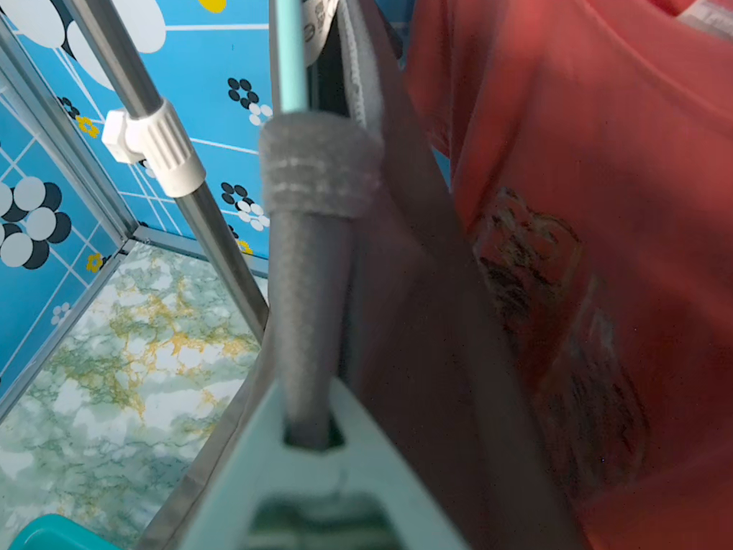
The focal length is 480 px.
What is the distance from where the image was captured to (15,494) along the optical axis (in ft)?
1.74

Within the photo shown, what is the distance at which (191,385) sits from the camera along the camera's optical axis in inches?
23.28

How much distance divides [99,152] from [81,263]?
18.3cm

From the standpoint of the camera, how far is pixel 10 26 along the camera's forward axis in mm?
506

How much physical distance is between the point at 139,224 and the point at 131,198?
59 millimetres

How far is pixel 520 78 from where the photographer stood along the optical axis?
0.759ft

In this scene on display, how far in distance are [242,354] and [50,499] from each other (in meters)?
0.26

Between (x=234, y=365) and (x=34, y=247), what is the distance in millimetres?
370

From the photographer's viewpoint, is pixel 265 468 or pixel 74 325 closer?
pixel 265 468

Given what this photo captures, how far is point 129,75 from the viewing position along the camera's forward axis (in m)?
0.22

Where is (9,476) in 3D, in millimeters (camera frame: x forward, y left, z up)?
(542, 423, -222)

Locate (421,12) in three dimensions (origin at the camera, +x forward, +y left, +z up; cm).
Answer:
(30.8, -3.5, 16.1)

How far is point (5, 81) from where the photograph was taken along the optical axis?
547mm

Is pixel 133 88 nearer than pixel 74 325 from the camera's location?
Yes

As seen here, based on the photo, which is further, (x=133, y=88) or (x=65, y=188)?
(x=65, y=188)

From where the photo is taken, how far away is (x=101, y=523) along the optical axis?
51.2cm

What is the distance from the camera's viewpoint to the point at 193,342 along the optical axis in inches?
24.54

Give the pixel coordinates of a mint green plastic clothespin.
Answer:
(317, 514)
